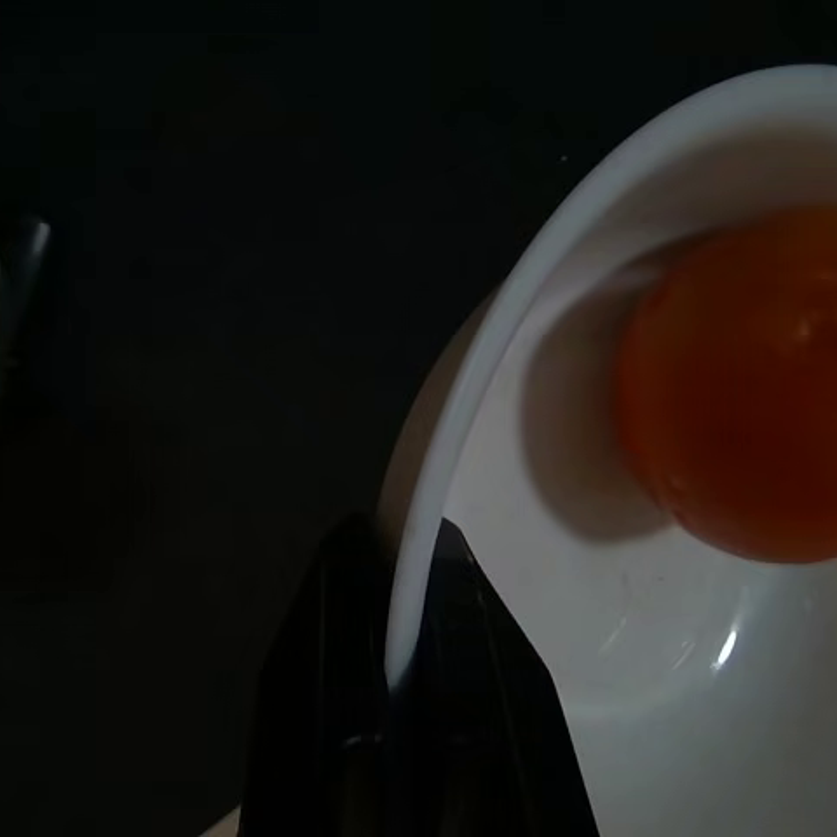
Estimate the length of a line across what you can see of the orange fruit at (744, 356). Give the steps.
Actual span ≈ 5.6 cm
Endpoints: (744, 227), (744, 557)
Span in pixels = 557 − 227 = 330 px
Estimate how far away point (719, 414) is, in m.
0.11
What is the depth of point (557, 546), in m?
0.14
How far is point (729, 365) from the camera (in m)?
0.11
